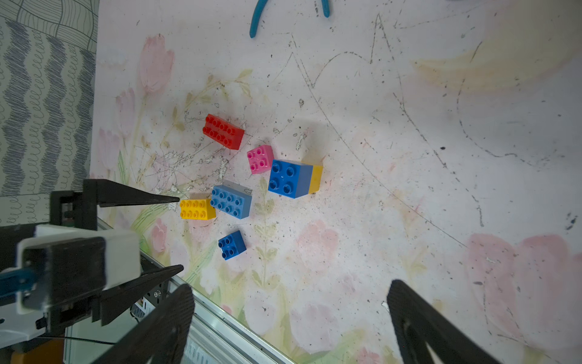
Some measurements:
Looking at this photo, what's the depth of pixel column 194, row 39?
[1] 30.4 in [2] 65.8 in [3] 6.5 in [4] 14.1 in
[4]
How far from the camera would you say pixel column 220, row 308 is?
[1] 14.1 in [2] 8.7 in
[1]
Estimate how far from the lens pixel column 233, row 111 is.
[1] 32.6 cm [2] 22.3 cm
[1]
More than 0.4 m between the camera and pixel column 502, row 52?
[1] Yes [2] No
[2]
